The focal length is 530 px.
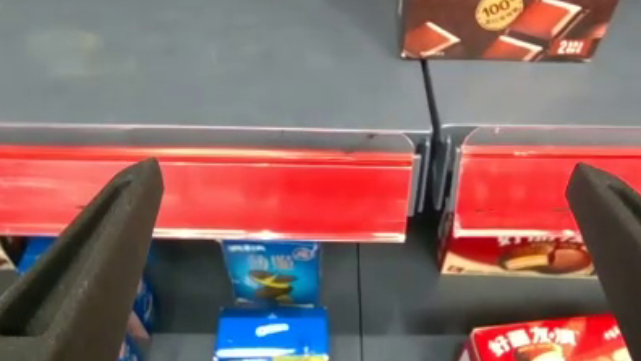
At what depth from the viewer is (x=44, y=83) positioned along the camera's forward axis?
237 mm

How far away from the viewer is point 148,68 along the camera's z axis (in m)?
0.244

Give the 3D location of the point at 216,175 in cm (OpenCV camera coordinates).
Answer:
(-4.4, -0.2, 22.4)

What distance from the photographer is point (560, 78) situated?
0.238m

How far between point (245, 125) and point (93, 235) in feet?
0.419

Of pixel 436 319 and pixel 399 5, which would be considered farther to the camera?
pixel 436 319

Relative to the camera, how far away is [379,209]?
0.233 metres

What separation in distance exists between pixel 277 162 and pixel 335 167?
2.4 centimetres

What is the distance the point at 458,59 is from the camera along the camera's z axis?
245 millimetres

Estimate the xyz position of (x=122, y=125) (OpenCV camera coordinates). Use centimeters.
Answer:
(-8.2, -2.3, 22.1)

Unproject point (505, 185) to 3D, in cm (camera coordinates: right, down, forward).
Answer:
(7.8, 0.2, 22.3)

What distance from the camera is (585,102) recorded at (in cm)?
22.7

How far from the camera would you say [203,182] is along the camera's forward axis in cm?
22.6

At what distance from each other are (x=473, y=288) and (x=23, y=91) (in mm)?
527

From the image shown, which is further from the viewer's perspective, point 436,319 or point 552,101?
point 436,319

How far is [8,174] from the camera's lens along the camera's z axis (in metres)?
0.223

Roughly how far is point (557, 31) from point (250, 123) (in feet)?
0.461

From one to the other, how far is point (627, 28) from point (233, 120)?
200 mm

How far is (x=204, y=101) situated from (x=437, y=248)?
0.481 metres

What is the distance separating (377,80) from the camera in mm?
239
